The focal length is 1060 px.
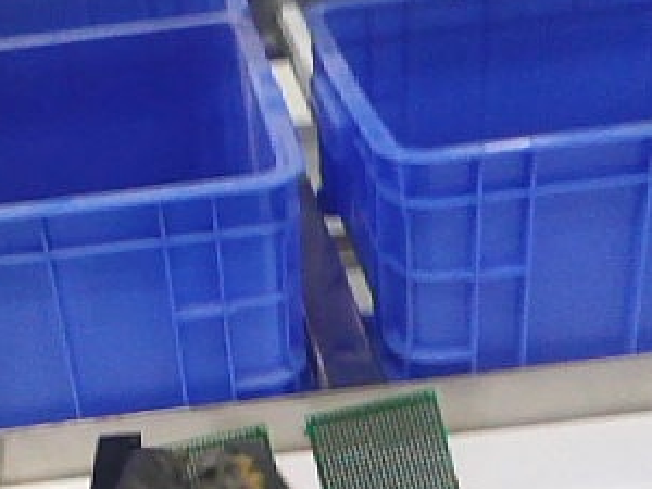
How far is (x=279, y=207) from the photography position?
1.904 ft

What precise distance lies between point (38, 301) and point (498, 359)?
0.276 meters

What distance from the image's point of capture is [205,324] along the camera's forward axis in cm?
60.9

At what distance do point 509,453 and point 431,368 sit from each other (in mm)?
66

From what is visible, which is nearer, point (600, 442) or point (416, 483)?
point (416, 483)

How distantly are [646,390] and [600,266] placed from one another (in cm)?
8.7

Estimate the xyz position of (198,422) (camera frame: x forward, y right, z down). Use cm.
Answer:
(63.0, -7.6, 10.7)

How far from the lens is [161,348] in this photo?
613mm

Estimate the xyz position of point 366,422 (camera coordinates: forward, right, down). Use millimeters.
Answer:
(486, 18, 81)

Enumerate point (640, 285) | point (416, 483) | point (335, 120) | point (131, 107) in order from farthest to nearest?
point (131, 107), point (335, 120), point (640, 285), point (416, 483)

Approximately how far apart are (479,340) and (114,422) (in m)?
0.223

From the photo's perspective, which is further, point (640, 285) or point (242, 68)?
point (242, 68)

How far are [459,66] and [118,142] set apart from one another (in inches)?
11.24

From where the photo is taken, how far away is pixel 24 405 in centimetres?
61.7

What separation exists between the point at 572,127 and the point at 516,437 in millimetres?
358

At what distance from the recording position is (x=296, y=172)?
1.890ft

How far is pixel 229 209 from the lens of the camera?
1.879 ft

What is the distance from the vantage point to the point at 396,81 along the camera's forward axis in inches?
34.83

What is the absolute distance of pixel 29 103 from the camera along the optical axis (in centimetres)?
85.7

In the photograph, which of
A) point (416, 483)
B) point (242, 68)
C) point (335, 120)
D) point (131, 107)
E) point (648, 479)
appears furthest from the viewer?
point (131, 107)

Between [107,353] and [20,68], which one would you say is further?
[20,68]

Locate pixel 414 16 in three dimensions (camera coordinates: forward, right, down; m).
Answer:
(0.869, 0.068, -0.181)

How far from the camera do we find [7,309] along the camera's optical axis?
1.911 ft
